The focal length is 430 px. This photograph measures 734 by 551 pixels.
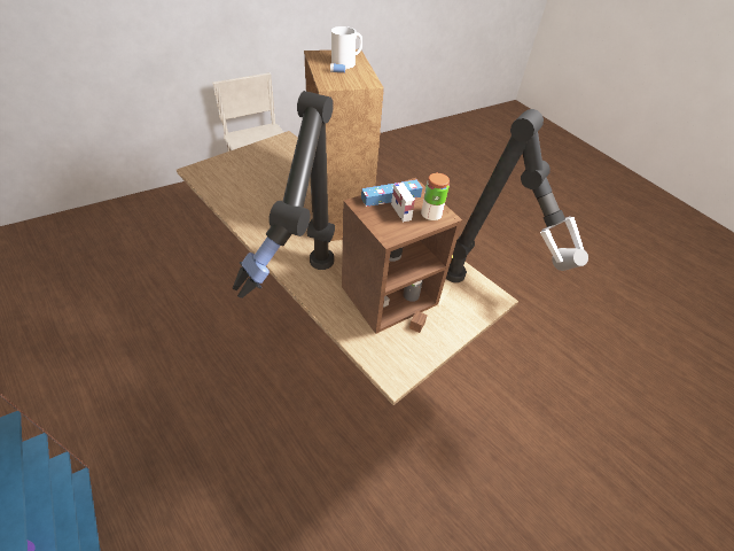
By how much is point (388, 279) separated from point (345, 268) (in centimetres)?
20.8

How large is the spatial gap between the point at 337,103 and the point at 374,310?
692mm

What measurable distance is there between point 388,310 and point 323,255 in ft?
1.12

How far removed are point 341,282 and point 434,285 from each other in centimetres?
36.4

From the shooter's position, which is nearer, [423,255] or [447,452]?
[423,255]

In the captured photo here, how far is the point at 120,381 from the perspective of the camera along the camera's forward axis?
2.35 meters

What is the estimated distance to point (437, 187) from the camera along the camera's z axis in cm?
122.4

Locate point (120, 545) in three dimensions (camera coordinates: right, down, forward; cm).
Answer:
(-105.3, 115.6, 183.6)

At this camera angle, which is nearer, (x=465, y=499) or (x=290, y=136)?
(x=465, y=499)

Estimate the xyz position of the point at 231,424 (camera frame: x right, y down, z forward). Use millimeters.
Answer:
(-704, 769, 2221)

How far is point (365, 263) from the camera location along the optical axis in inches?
54.46

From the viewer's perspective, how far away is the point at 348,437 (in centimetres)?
220.6

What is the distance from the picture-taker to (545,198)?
1342 mm

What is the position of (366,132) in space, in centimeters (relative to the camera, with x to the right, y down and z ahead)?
(-0.2, -50.0, 150.3)

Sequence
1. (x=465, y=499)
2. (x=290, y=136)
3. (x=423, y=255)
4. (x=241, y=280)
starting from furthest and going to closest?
(x=290, y=136), (x=465, y=499), (x=423, y=255), (x=241, y=280)

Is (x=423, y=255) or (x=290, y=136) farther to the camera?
(x=290, y=136)

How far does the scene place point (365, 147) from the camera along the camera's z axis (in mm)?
1545

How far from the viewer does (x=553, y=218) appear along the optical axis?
1343 millimetres

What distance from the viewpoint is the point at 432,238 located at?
1.47m

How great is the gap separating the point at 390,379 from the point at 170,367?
156.9 centimetres

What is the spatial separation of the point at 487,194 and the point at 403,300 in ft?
1.61

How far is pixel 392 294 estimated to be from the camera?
1631 mm

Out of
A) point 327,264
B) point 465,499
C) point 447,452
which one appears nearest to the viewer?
point 327,264
